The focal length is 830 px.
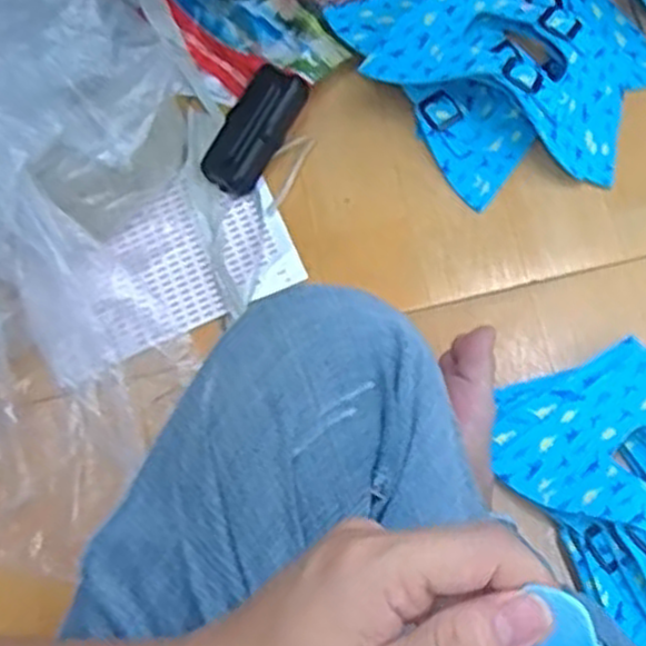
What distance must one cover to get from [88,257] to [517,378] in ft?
1.093

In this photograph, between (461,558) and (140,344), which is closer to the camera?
(461,558)

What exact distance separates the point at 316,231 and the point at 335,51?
164mm

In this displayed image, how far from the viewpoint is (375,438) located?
0.421 meters

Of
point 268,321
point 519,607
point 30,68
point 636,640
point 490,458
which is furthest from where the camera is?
point 30,68

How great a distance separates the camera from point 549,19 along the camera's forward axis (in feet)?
2.195

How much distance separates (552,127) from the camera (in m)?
0.650

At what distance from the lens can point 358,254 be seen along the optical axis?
681 millimetres

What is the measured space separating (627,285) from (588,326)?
0.047 m

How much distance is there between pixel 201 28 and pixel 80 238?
24.1 cm

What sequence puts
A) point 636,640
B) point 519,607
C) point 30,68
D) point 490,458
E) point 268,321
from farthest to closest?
point 30,68
point 490,458
point 636,640
point 268,321
point 519,607

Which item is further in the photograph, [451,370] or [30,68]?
[30,68]

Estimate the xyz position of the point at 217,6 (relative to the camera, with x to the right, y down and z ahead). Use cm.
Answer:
(-9.0, -28.0, 77.6)

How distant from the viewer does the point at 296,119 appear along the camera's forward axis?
2.359 ft

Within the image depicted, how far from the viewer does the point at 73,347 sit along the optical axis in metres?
0.660

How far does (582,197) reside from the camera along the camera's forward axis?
66.6cm

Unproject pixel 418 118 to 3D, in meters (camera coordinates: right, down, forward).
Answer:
(0.081, -0.170, 0.698)

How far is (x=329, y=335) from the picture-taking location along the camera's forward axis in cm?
42.9

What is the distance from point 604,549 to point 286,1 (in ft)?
1.746

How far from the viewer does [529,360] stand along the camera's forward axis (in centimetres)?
61.7

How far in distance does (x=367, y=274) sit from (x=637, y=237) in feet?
0.719

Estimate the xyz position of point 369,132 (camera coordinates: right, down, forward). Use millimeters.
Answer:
(42, -160, 715)

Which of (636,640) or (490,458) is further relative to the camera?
(490,458)
